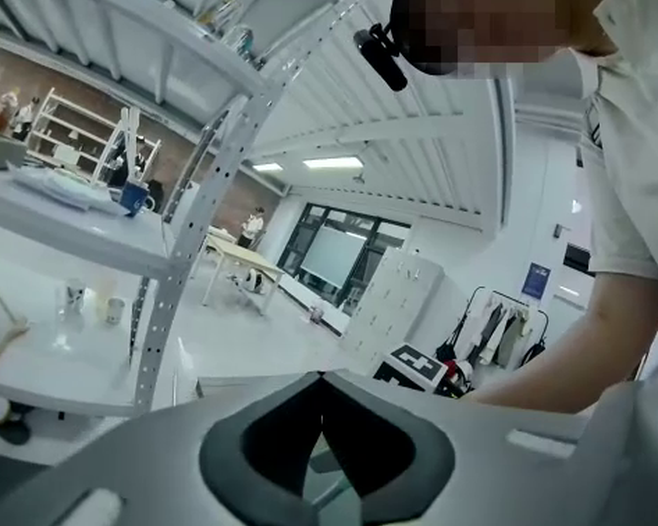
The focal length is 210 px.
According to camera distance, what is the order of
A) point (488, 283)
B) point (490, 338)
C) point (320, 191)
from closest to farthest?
point (490, 338) → point (488, 283) → point (320, 191)

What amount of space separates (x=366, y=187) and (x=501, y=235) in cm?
260.8

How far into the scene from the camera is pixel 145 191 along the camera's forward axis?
0.452 meters

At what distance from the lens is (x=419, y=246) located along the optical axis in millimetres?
3517

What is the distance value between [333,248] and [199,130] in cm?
433.3

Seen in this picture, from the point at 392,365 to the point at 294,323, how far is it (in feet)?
11.419

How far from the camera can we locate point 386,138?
2146 mm

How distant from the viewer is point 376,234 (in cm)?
447.2

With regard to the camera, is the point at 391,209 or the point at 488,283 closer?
the point at 488,283

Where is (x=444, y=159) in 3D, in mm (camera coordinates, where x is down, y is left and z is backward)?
(-1266, -1405, -2254)

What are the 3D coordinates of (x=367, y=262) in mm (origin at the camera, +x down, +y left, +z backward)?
(-18, -828, -4424)

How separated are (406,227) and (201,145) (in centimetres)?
395.2

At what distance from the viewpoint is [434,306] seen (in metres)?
3.063

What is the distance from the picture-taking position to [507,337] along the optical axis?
198.1cm

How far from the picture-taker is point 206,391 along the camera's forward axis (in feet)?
3.577

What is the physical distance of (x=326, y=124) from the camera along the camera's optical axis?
265.7 centimetres

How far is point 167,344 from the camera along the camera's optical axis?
137.7cm

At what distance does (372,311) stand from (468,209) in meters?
2.252

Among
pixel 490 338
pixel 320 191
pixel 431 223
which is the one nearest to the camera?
pixel 490 338

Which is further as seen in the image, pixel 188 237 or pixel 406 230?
pixel 406 230

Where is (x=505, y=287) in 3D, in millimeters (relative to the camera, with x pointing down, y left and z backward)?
(325, -2511, -2489)

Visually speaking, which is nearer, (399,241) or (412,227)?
(412,227)

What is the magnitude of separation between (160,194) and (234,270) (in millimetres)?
2730
